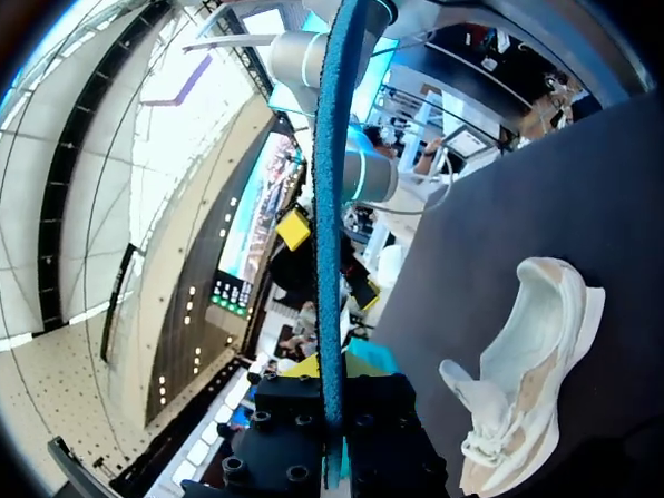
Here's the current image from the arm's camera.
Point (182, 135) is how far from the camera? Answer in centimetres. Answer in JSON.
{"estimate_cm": 397}

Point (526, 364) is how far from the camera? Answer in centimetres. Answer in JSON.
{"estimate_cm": 14}

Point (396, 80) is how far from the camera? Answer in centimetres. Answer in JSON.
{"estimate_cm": 239}

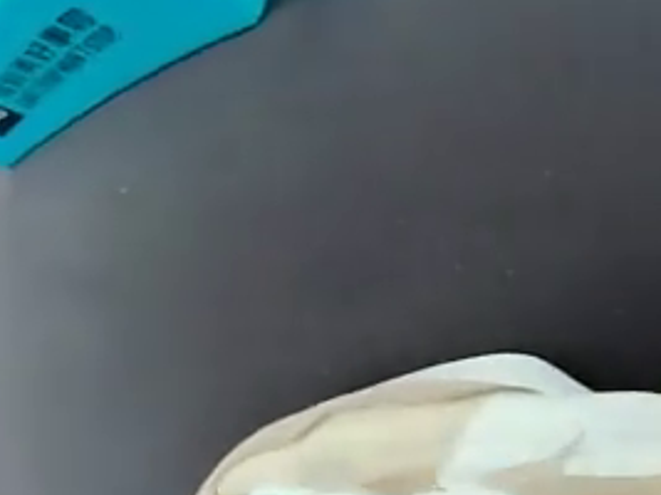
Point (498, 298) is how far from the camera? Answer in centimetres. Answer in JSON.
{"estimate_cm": 18}

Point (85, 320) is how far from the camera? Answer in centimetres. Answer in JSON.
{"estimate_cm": 33}

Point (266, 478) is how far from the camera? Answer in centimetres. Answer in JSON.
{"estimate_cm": 14}

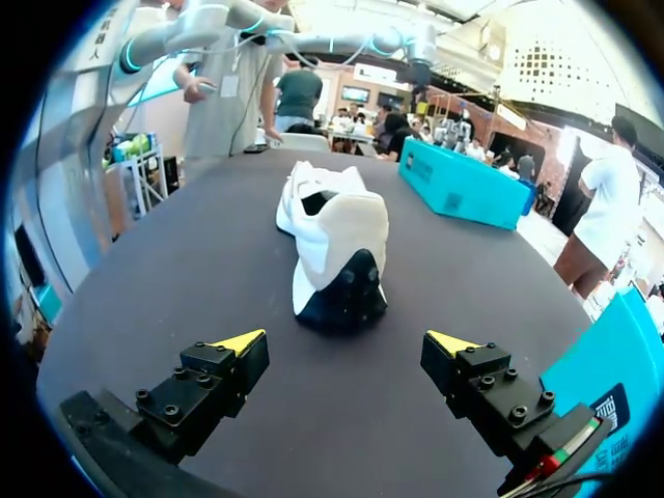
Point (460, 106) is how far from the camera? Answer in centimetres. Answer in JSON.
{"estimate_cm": 472}

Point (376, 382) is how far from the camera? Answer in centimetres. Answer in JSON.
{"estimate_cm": 16}

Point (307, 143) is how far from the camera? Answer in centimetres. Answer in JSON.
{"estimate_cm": 137}

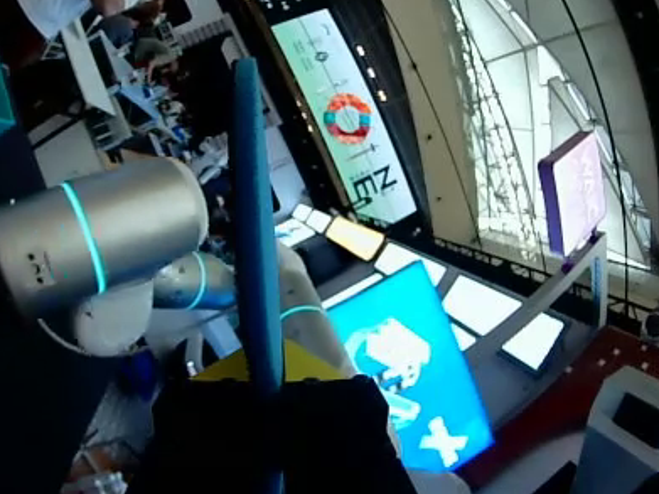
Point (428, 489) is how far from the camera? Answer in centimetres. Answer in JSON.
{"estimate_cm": 46}

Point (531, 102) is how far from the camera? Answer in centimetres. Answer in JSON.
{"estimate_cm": 426}

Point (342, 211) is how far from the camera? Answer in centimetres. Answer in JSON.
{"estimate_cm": 669}

